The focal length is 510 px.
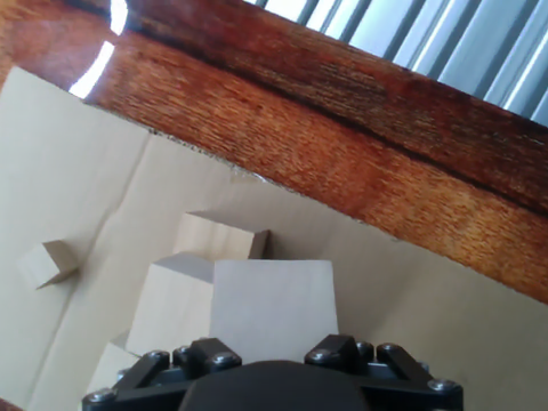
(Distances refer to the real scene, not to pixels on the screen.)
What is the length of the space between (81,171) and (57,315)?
134 mm

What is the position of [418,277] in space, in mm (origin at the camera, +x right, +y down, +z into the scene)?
(120, 60, 428)

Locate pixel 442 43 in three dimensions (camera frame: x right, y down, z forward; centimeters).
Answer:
(14.0, -13.4, 42.7)

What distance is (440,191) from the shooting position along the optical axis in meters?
0.428

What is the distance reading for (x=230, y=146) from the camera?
1.499 ft

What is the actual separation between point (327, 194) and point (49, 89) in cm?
27.1

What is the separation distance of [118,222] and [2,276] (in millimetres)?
125

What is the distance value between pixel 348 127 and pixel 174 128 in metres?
0.156

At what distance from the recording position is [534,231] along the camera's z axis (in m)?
0.417

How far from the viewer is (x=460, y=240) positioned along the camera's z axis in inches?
16.80

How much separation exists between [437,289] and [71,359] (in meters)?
0.333

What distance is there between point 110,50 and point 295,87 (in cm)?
17.3

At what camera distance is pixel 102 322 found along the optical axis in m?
0.473

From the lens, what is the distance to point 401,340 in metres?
0.428

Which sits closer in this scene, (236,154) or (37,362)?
(236,154)

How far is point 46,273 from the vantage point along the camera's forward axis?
1.461ft

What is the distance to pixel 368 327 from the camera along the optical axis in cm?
43.4

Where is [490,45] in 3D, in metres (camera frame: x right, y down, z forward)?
(0.177, -0.132, 0.421)

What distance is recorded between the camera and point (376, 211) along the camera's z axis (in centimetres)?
43.7

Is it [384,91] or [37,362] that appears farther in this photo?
[37,362]
